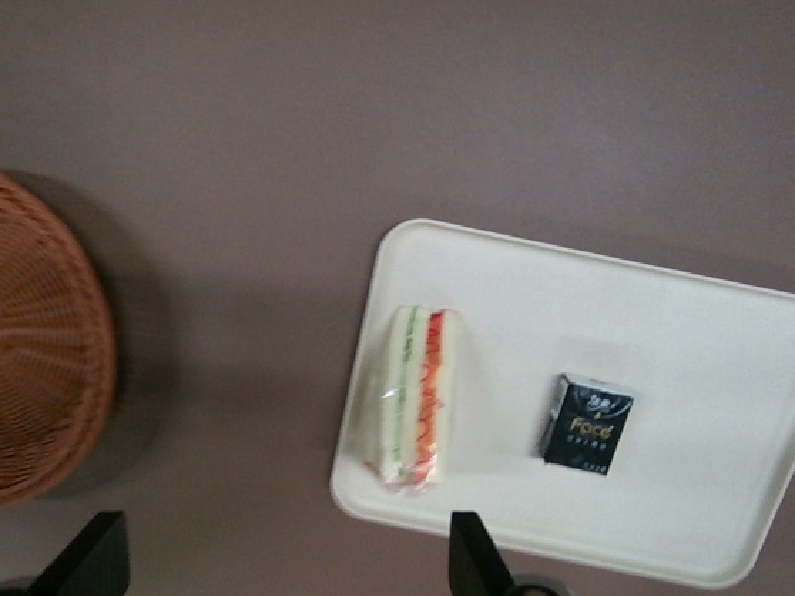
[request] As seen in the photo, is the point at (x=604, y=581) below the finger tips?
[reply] Yes.
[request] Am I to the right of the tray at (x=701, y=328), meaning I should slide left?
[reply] No
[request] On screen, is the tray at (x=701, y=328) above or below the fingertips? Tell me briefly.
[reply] In the photo, the tray at (x=701, y=328) is above the fingertips.
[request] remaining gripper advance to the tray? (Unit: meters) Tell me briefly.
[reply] 0.281m forward.
